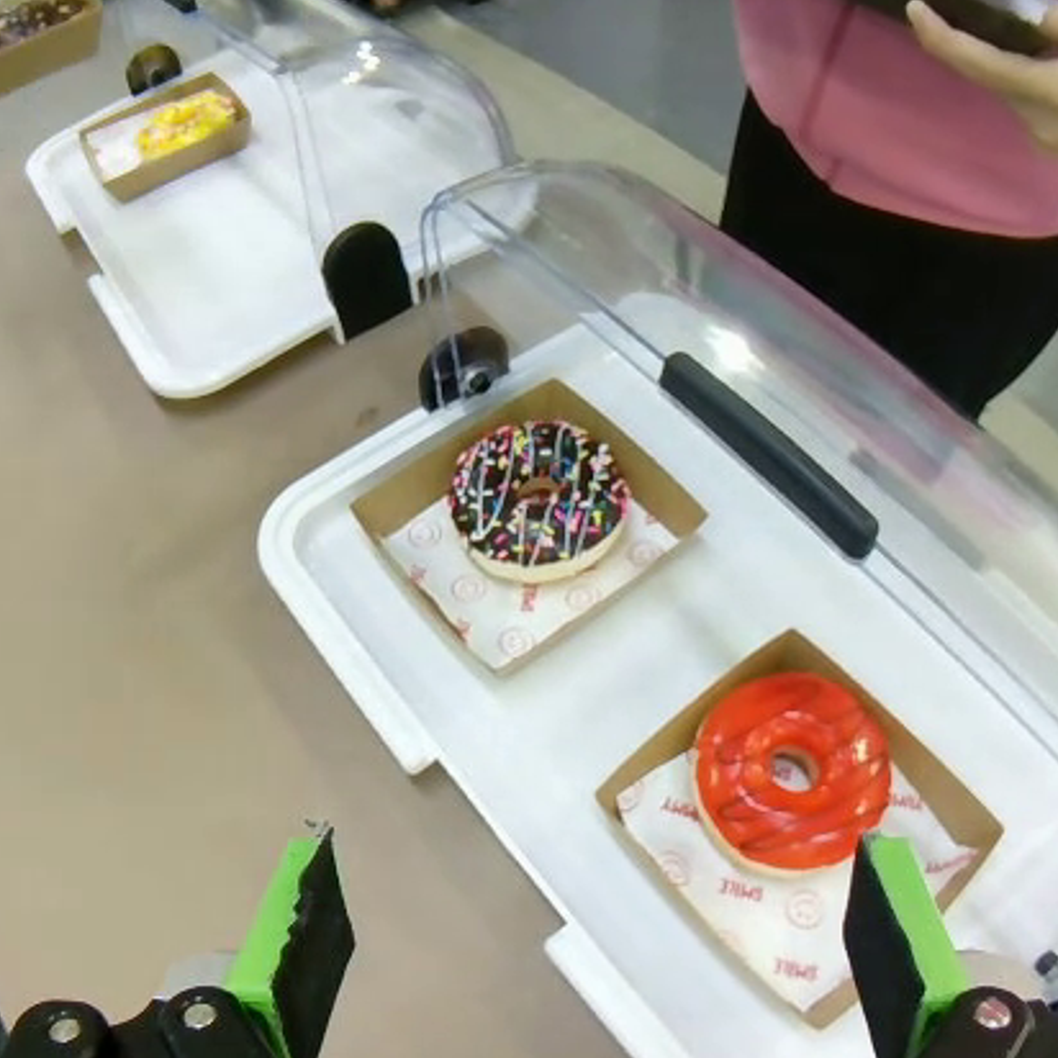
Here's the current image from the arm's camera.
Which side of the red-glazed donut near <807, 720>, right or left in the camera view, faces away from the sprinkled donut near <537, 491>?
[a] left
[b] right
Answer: b
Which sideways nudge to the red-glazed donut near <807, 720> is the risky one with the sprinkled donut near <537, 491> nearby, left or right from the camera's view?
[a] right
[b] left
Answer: b
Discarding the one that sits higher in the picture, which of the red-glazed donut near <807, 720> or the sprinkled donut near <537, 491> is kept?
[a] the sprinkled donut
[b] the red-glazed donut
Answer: b
